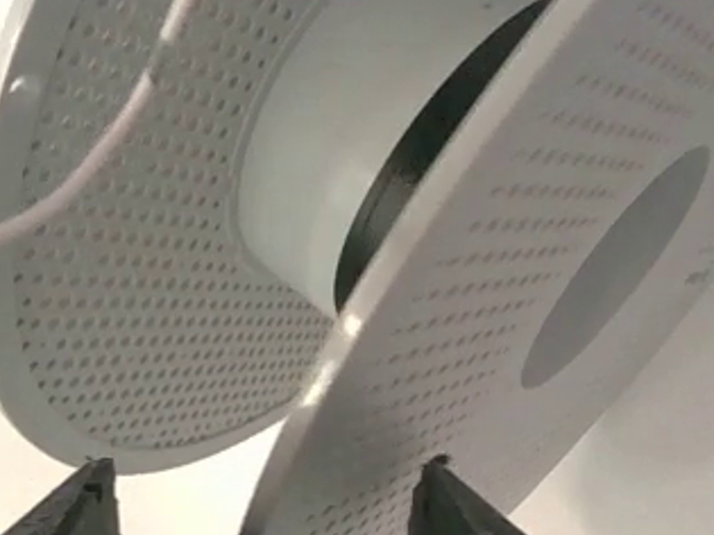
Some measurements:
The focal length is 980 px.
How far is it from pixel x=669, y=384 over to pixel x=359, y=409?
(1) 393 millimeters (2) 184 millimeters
(2)
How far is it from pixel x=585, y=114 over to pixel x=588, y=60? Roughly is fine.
9 millimeters
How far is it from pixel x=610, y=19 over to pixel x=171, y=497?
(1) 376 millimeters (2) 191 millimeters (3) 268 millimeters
(3)
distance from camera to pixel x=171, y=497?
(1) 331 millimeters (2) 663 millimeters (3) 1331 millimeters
(1)
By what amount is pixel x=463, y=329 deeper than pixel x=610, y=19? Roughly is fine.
20 millimeters
